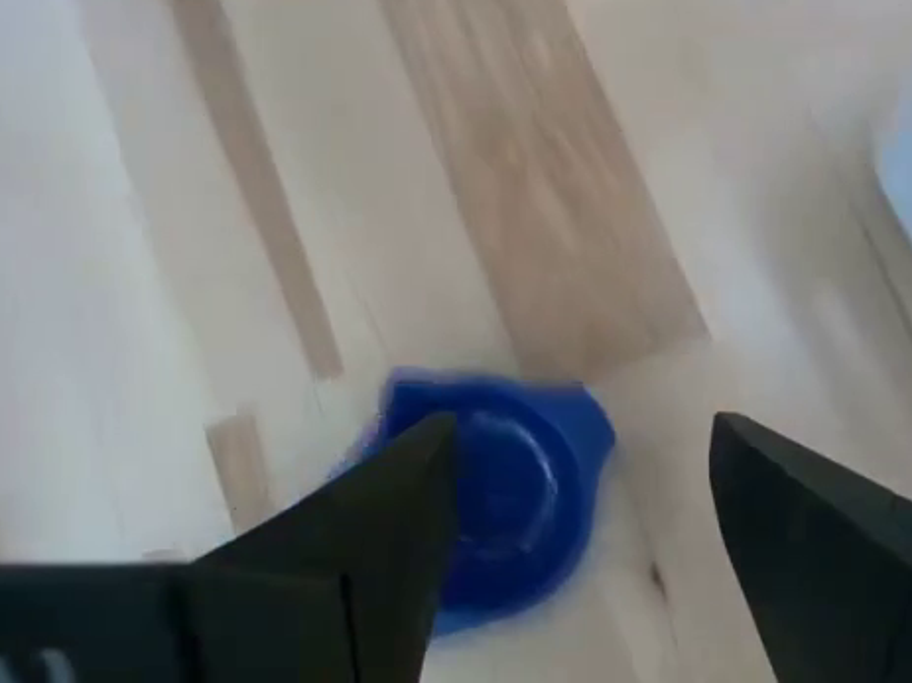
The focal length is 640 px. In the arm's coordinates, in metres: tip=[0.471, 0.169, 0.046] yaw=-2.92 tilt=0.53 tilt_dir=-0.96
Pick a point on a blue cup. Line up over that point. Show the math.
Blue cup: pixel (534, 428)
Spot straight below the gripper: (610, 433)
Error right in the picture ≈ -0.014 m
Error up in the picture ≈ 0.002 m
Picture right, in the arm's axes = (cos(yaw), sin(yaw)) = (cos(-2.92), sin(-2.92)) = (-0.976, -0.220)
Picture up, in the arm's axes = (-sin(yaw), cos(yaw)) = (0.220, -0.976)
Move = error right × picture right + error up × picture up = -0.014 × (-0.976, -0.220) + 0.002 × (0.220, -0.976) = (0.014, 0.001) m
New position = tip + move = (0.471, 0.169) + (0.014, 0.001) = (0.485, 0.170) m
Length of the move = √(0.014² + 0.001²) = 0.014 m
Lined up already (within 0.02 m)? 0.014 < 0.02, so yes
